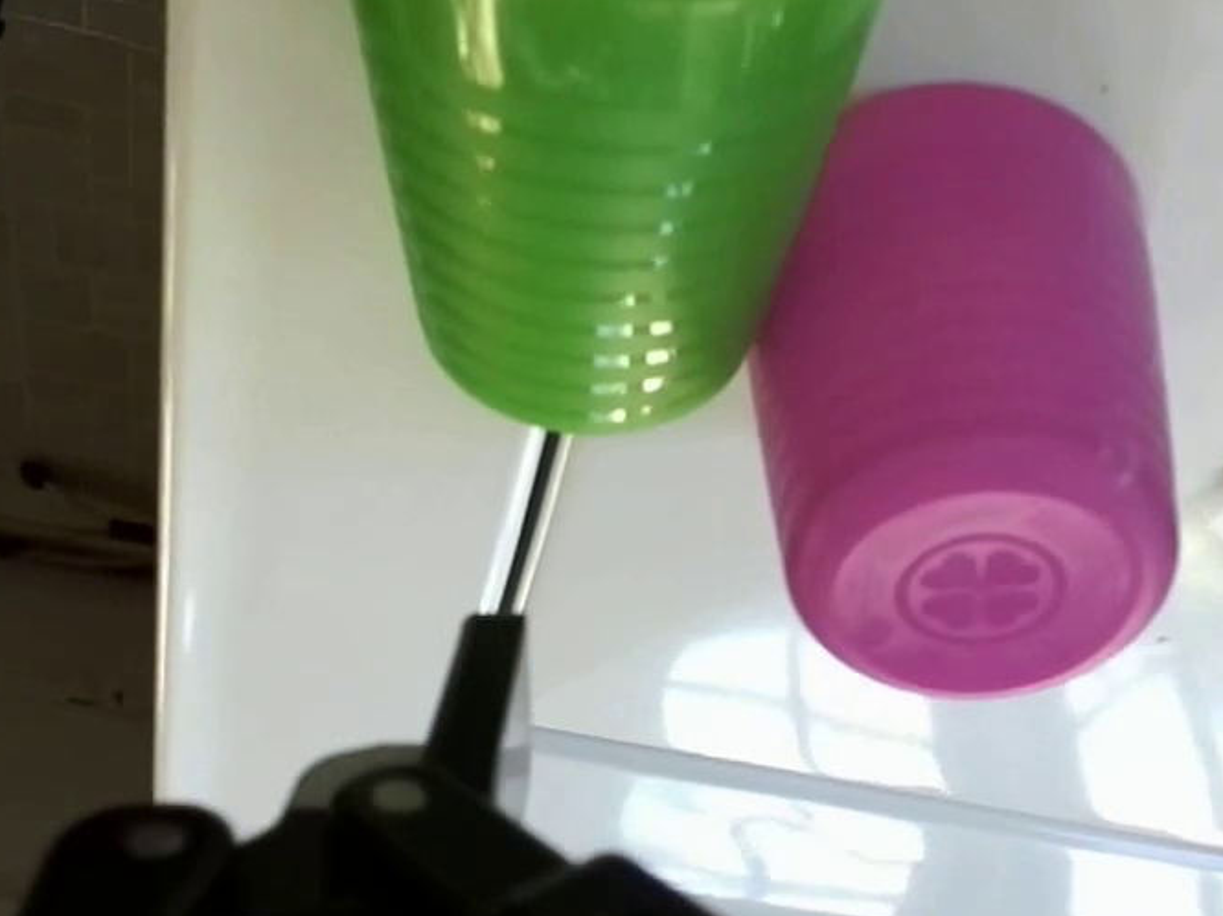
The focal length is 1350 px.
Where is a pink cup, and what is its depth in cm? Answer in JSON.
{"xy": [964, 348], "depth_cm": 19.6}
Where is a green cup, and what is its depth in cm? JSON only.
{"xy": [624, 183], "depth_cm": 17.1}
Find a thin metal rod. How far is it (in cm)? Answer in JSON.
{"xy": [530, 523], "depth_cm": 31.9}
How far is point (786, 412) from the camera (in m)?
0.215
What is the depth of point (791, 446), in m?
0.210
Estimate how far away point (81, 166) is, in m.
1.330
